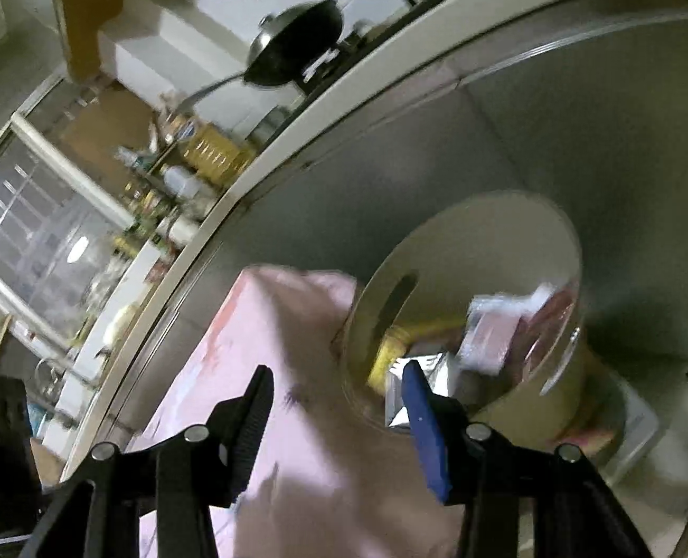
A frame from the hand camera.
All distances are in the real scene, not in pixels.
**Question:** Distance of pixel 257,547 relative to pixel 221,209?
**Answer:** Roughly 33.6 inches.

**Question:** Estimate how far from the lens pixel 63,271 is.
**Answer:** The camera is 42.3 inches from pixel 63,271.

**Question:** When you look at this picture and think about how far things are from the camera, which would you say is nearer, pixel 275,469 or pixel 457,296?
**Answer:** Pixel 275,469 is closest.

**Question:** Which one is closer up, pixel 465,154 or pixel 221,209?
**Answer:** Pretty sure it's pixel 465,154.

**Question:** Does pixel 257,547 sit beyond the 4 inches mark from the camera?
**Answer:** Yes

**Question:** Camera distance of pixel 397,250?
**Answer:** About 13.1 inches.

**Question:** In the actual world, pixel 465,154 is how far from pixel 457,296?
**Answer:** It's about 7.4 inches.

